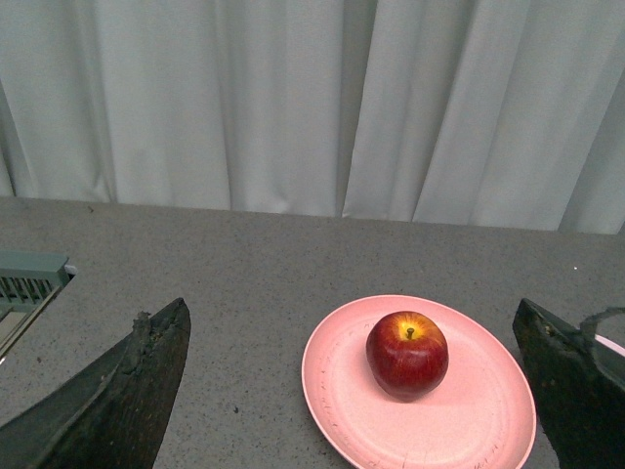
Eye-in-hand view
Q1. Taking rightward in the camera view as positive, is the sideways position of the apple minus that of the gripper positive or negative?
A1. positive

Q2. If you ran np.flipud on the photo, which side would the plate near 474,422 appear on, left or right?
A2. right

